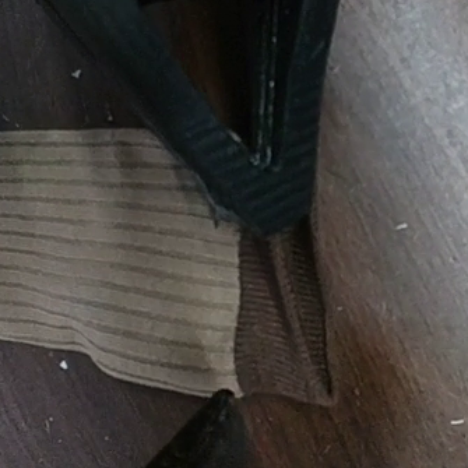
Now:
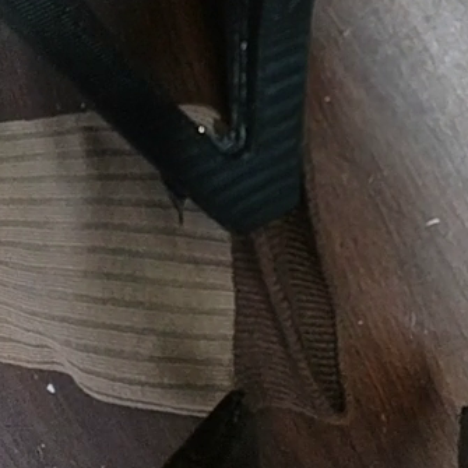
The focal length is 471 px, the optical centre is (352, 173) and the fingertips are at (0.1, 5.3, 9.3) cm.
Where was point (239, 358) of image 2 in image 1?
[240, 346]
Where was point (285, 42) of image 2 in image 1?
[307, 82]
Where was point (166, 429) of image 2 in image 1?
[169, 405]
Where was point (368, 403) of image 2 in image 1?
[344, 378]
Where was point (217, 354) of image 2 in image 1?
[220, 342]
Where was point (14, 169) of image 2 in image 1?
[52, 172]
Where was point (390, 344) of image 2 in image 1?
[364, 327]
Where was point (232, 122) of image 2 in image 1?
[256, 144]
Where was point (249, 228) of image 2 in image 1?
[269, 232]
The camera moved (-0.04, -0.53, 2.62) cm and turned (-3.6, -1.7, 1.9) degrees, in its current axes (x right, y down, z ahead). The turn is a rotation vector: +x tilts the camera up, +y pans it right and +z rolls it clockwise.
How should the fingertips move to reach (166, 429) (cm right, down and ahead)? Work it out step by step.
Same point in image 1: (169, 405)
Lens distortion: too large to triangulate
Depth by eye ≈ 11.2 cm
Right of the camera ≈ -5.2 cm
Down from the camera ≈ 7.2 cm
Offset = (right, down, depth) − fingertips = (-5.2, 7.2, 11.2) − (0.1, 5.3, 9.3) = (-5.3, 1.9, 1.9) cm
Would closing now pinch that exact spot? no
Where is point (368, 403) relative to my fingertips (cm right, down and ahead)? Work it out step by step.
Same point in image 1: (344, 378)
Lens distortion: significant, but it mostly cancels in the depth
With the camera's turn undone = (344, 378) rotated by (3.6, 1.7, -1.9) degrees = (364, 344)
Shift in y = 344 − 403 = -59 px
Pixels from centre = 344 − 173 = 171 px
Depth = (focal length × move down − pixels from centre × move ahead) / shift = (471 × (-0.53) − 171 × 2.62) / (-59) = (-249.63 − 448.02) / (-59) = -697.65 / (-59) = 11.8 cm
Right of the camera ≈ 0.4 cm
Down from the camera ≈ 6.2 cm
Offset = (right, down, depth) − fingertips = (0.4, 6.2, 11.8) − (0.1, 5.3, 9.3) = (0.3, 0.9, 2.5) cm
Would closing now pinch that exact spot? no
